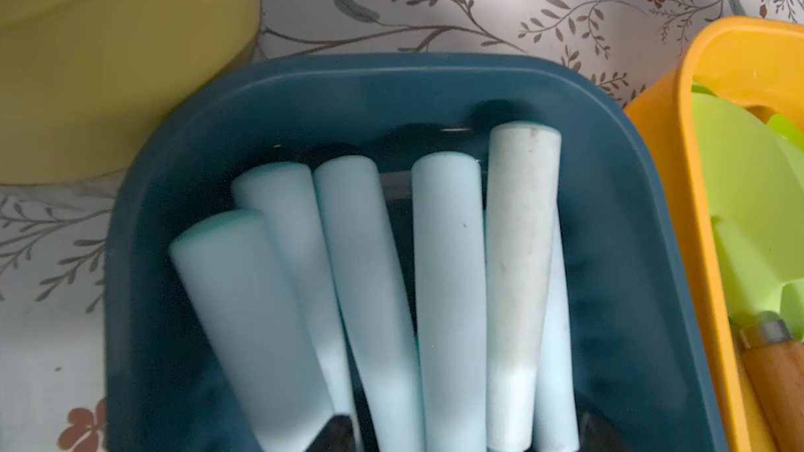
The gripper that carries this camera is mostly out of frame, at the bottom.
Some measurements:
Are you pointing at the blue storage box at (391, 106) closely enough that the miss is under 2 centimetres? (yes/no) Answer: no
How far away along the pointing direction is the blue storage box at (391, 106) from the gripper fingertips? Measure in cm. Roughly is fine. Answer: 8
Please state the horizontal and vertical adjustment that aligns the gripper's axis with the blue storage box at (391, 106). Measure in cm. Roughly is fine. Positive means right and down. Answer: [-2, -4]
